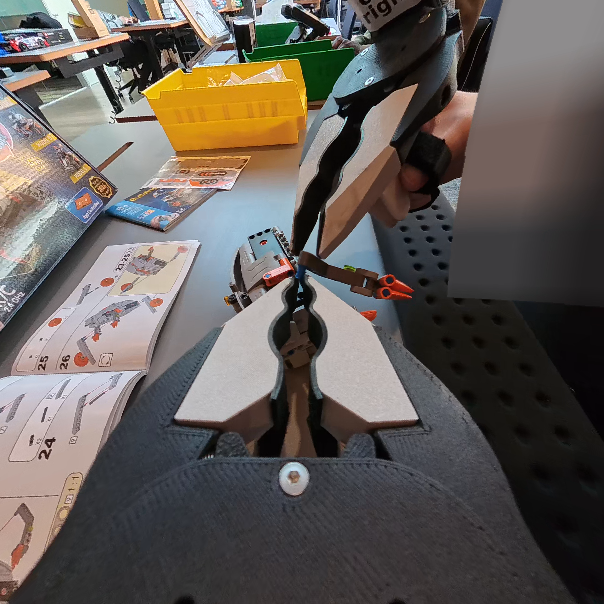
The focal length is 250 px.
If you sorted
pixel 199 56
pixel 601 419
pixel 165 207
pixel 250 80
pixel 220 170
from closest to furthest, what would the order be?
pixel 601 419
pixel 165 207
pixel 220 170
pixel 250 80
pixel 199 56

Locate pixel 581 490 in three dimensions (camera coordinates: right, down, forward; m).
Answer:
(0.153, 0.103, 0.139)

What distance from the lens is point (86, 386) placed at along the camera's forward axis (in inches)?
7.76

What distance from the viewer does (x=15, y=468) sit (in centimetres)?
16.4

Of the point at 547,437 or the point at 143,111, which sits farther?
the point at 143,111

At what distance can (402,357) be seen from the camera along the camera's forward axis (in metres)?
0.082

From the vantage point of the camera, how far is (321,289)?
0.119 m

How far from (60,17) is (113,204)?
6.772 meters

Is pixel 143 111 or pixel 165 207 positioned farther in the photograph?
pixel 143 111

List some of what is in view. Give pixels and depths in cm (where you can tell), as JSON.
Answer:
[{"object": "open white instruction booklet", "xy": [108, 310], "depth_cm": 25.9}, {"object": "yellow plastic bin", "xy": [228, 120], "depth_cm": 49.2}, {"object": "printed cardboard box", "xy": [32, 196], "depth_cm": 28.6}, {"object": "grey desk", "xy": [248, 202], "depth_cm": 39.3}, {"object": "dark brown studless brick beam", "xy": [333, 271], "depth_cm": 15.9}, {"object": "small blue pin", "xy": [299, 274]}]

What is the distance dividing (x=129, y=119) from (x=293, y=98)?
605 millimetres

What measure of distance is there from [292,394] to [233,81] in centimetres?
69.1

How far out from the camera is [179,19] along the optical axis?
3.201 meters

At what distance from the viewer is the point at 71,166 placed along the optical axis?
33.7cm

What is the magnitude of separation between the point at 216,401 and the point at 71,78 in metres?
7.126

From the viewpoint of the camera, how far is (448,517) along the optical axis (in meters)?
0.045

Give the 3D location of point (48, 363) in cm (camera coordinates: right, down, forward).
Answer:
(-22.6, 5.5, 22.6)

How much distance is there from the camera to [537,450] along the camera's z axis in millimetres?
152
